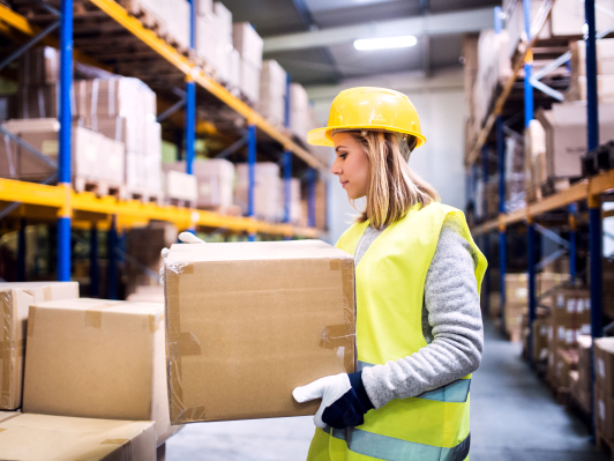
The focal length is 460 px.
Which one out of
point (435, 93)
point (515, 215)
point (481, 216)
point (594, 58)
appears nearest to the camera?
point (594, 58)

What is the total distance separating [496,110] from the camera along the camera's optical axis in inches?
306

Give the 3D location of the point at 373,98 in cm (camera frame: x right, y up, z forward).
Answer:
(22, 43, 152)

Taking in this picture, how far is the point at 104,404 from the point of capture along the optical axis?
162cm

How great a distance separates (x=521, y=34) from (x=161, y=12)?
4.59 metres

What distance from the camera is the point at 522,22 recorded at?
6.19 metres

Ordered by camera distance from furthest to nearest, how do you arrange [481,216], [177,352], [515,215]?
[481,216]
[515,215]
[177,352]

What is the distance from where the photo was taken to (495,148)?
11563 mm

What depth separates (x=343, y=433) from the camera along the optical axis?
1420 millimetres

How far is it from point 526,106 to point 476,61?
515cm

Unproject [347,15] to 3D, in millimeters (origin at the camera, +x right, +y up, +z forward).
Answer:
(964, 5060, 10932)

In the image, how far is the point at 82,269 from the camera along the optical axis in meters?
9.13

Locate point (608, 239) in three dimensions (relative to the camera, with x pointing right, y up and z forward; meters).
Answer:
(5.38, -0.16, 8.31)

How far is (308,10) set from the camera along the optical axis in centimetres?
1057

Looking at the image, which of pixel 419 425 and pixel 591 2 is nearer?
pixel 419 425

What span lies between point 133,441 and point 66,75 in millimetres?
3052

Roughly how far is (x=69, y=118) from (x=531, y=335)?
19.6ft

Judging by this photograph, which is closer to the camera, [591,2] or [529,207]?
[591,2]

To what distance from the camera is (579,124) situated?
4378mm

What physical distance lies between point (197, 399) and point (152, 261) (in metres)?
5.09

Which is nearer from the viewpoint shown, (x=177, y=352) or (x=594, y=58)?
(x=177, y=352)

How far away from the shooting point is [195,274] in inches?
47.3

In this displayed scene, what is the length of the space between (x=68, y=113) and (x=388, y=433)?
131 inches
